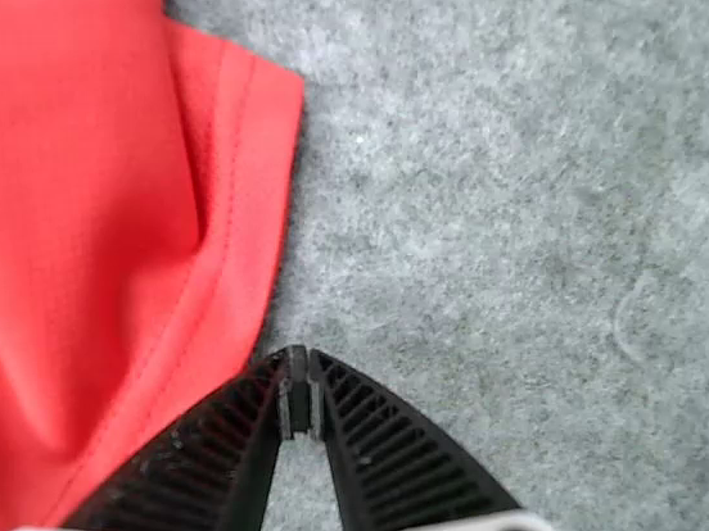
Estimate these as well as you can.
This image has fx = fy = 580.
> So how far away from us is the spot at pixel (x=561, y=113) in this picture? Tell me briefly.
Maybe 13.3cm.
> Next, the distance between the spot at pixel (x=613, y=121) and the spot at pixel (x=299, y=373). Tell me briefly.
The distance is about 9.0cm.
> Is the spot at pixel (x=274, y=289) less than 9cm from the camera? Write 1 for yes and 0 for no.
0
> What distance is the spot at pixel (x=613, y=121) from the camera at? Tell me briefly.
Maybe 13.6cm.
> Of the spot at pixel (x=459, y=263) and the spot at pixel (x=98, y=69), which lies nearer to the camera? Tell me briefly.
The spot at pixel (x=98, y=69) sits closer.
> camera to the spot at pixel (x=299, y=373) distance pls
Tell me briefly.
11.8cm from the camera.
